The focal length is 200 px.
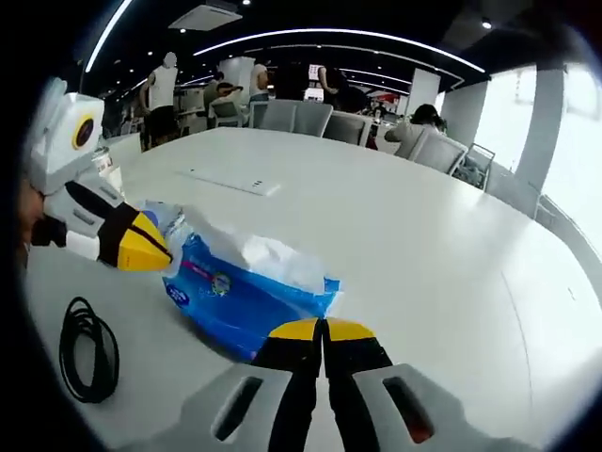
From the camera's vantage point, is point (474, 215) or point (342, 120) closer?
point (474, 215)

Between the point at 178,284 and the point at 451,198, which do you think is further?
the point at 451,198

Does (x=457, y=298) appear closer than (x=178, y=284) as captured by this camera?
No

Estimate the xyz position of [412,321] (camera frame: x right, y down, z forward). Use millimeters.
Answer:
(101, 95, 175)

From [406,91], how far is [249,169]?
5498mm

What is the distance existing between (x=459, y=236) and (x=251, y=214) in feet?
1.274

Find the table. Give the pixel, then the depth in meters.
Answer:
(423,246), 0.283 meters

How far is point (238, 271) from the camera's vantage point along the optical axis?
0.420 ft

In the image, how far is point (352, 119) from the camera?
41.57 inches

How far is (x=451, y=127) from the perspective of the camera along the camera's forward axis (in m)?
2.995

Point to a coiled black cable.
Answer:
[87,348]

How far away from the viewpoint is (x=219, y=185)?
35.8 cm

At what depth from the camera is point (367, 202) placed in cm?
37.0

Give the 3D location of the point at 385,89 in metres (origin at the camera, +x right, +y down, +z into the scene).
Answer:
(1.850, -3.761, 4.120)

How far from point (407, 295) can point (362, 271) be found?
61 millimetres

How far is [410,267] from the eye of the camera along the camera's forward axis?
0.240 meters

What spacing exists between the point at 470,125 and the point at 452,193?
3.338 meters

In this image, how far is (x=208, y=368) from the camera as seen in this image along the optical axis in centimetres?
11.4

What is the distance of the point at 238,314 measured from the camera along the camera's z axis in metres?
0.132
